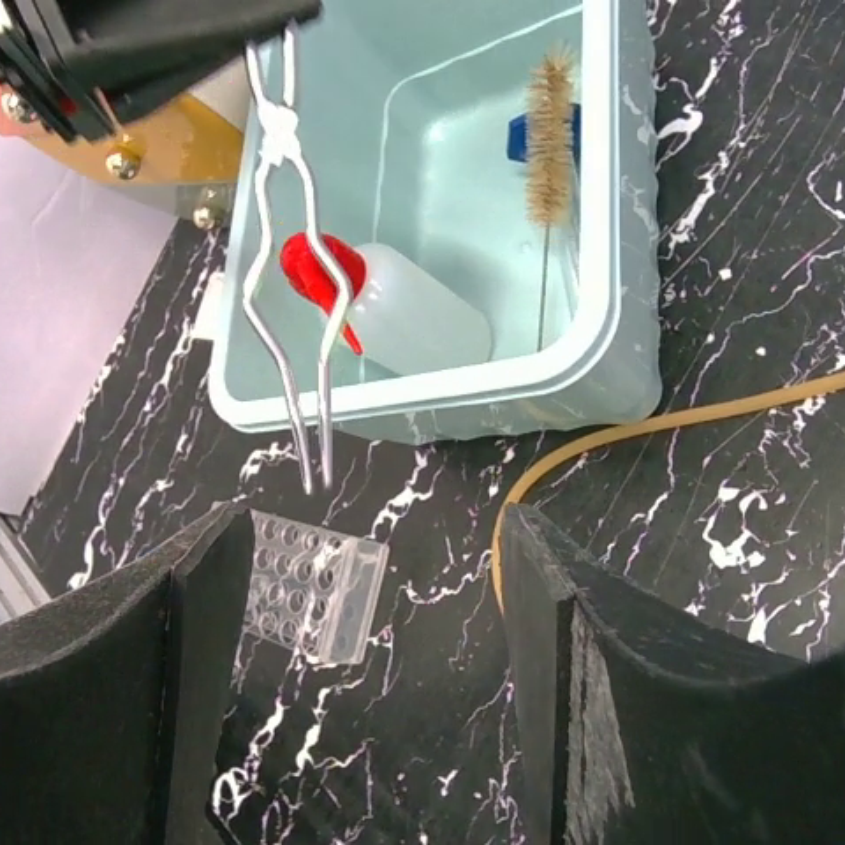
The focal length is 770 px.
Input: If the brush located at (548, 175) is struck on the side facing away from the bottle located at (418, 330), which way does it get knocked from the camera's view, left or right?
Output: Left.
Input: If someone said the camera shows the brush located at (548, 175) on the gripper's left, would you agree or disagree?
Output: Disagree.
